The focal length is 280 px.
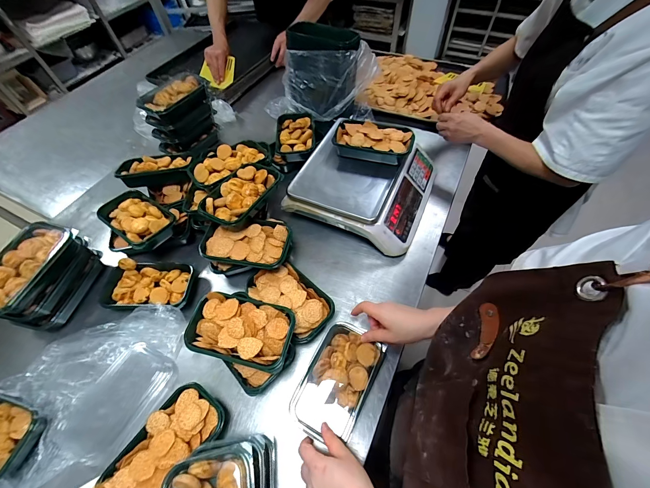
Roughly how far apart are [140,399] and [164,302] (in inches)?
7.29

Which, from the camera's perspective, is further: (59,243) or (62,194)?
(62,194)

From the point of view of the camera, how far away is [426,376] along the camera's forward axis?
0.38m

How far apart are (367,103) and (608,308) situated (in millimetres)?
918

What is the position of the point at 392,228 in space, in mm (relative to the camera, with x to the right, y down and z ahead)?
(152, -36, 640)

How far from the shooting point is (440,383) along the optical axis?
1.119ft

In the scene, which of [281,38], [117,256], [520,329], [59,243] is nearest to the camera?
[520,329]

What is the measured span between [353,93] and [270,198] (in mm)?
388

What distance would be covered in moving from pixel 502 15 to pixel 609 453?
2.24 meters

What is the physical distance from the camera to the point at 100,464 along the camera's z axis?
483 mm

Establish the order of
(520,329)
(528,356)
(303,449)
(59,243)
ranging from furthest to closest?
(59,243), (303,449), (520,329), (528,356)

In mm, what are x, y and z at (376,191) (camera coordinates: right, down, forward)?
(117, -120, 647)

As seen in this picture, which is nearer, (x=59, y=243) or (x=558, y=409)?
(x=558, y=409)

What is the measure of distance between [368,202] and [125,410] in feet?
2.07

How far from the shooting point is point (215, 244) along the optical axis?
0.62m

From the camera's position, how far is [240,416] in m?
0.51

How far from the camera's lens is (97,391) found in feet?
1.81

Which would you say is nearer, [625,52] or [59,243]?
[625,52]

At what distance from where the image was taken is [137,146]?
97.2 centimetres

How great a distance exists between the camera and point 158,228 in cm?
64.5

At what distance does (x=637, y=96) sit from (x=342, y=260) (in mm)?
584

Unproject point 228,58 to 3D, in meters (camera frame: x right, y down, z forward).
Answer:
(-0.354, -0.682, 1.042)

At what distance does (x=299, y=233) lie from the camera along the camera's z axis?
734mm
